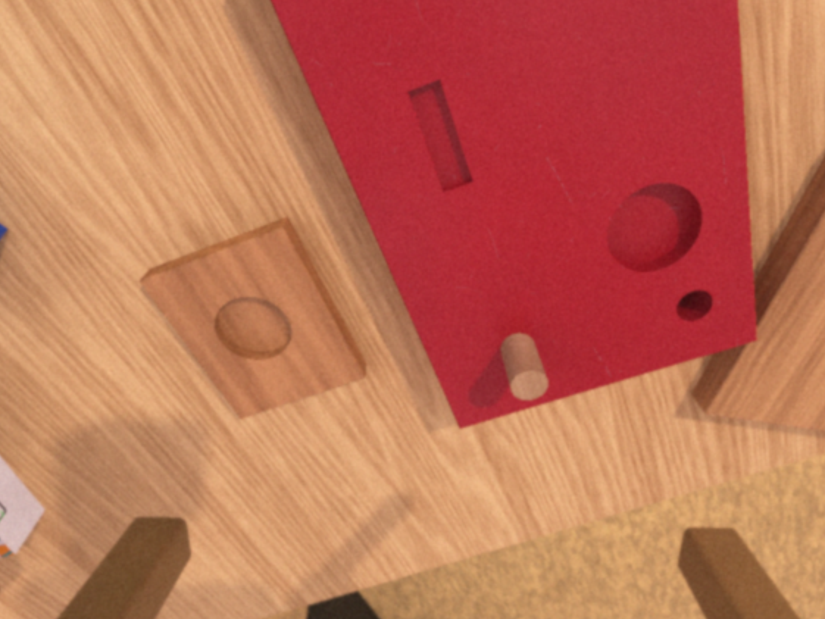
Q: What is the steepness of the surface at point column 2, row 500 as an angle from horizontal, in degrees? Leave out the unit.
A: 90
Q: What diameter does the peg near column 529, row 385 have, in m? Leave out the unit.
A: 0.01
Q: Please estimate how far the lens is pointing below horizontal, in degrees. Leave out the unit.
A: 60
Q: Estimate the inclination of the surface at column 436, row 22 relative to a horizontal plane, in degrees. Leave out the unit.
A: 0
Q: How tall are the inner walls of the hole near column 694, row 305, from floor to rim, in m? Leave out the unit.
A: 0.01
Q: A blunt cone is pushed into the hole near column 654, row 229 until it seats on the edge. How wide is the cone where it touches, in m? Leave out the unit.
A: 0.03
